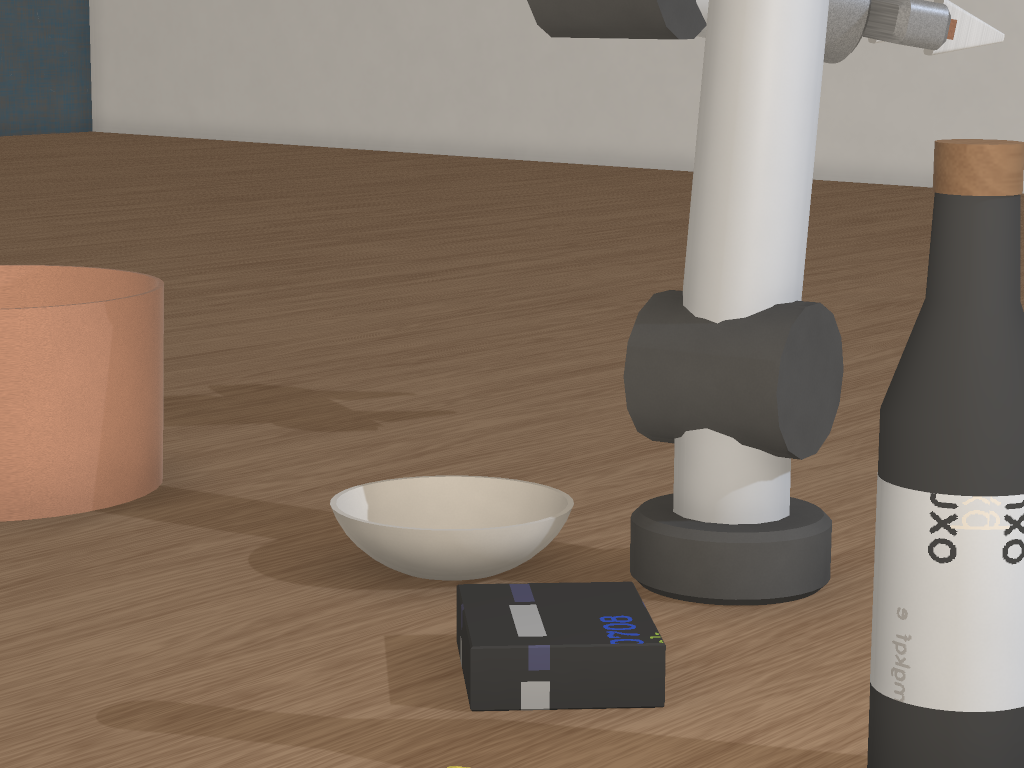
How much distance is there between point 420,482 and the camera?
3.719ft

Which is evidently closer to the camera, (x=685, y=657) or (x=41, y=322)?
(x=685, y=657)

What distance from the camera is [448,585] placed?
105.1 centimetres

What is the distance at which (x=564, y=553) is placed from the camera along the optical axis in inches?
43.82

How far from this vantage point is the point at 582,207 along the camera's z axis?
2966 mm

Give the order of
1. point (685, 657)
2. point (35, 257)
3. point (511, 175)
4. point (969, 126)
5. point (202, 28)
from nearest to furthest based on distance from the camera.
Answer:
point (685, 657) < point (35, 257) < point (969, 126) < point (511, 175) < point (202, 28)

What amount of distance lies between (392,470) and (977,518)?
618 mm

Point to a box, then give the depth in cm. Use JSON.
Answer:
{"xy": [559, 647], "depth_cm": 86.3}

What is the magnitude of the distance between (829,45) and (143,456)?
446mm

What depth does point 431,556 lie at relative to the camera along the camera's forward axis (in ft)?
3.388

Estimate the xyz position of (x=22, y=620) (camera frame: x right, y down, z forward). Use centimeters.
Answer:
(-22.1, 10.7, 98.7)

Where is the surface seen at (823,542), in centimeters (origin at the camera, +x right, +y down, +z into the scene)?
(14.7, 7.5, 103.3)

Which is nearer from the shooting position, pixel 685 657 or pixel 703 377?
pixel 685 657

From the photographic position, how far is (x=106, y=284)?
4.348ft

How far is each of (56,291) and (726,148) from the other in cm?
50.0

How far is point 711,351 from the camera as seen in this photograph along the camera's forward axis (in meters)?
1.012

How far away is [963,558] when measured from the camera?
0.735 m

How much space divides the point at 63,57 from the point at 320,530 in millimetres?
3507
